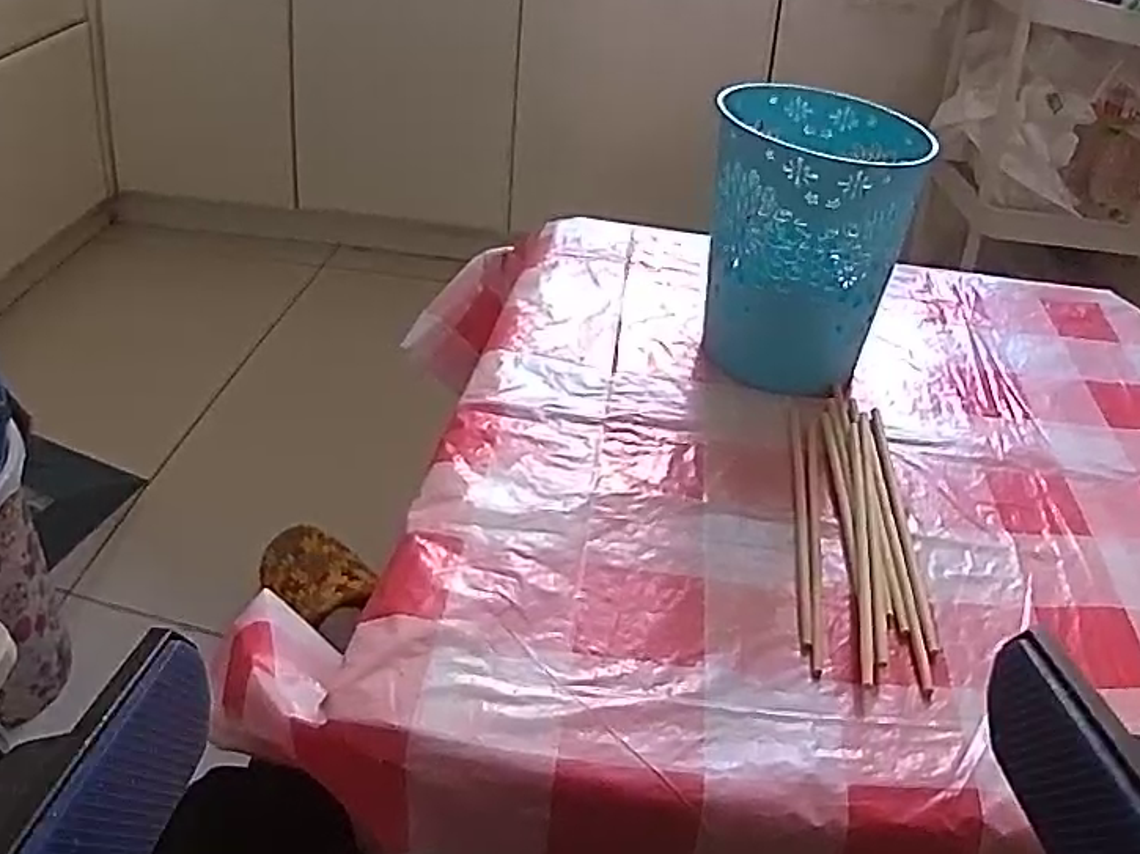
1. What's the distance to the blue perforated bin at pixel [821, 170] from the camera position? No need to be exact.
0.49 m
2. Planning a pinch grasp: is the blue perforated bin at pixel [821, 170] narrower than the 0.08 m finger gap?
no
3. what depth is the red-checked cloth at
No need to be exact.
0.35 m
